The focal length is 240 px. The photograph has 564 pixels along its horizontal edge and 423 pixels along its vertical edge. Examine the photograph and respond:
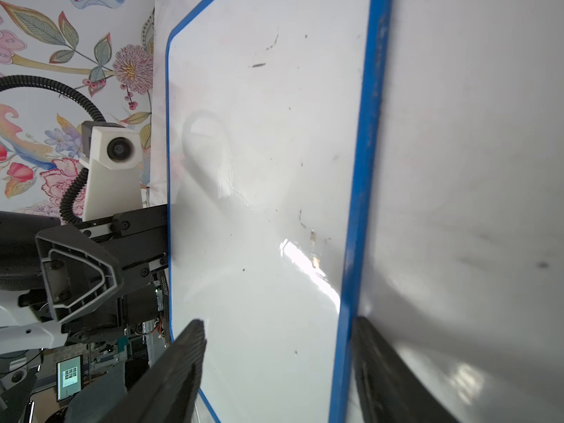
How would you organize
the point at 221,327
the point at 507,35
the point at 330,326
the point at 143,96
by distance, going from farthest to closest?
1. the point at 143,96
2. the point at 221,327
3. the point at 330,326
4. the point at 507,35

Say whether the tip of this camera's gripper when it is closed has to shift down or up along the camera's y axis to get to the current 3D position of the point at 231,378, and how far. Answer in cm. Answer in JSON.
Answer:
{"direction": "down", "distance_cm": 7.8}

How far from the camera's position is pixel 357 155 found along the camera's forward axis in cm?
8.9

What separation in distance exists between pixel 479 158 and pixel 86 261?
7.89 inches

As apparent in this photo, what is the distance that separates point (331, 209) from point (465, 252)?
0.155 feet

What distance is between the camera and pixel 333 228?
102 mm

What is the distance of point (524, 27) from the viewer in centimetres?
5.4

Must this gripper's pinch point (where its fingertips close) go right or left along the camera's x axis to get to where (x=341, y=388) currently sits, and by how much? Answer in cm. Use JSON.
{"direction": "right", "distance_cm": 2.7}

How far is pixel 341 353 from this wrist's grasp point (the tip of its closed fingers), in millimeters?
29

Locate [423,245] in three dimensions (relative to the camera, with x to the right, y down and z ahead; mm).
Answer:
(44, 10, 75)

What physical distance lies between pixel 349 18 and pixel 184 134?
208mm

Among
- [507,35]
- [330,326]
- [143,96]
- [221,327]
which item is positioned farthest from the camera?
[143,96]

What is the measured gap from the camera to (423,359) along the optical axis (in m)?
0.078

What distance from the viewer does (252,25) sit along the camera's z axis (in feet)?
0.440

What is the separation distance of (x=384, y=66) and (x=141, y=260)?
0.770ft

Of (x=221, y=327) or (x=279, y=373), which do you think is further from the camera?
(x=221, y=327)

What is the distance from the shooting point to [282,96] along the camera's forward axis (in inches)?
4.64

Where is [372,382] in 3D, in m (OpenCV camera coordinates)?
(0.031, 0.054, 0.082)

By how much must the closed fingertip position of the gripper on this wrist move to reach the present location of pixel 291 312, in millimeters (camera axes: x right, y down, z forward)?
(6, 2, 31)

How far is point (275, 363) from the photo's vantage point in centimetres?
14.3

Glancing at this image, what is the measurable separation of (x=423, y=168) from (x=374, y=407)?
0.074m

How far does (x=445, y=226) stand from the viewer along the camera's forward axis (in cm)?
7.0

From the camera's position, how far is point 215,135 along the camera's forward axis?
0.185 meters

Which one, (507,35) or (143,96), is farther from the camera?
(143,96)

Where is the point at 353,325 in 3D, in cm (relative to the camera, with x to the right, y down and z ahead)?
(2.8, 4.2, 9.6)

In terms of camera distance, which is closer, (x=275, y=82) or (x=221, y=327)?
(x=275, y=82)

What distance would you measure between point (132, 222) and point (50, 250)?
0.195 ft
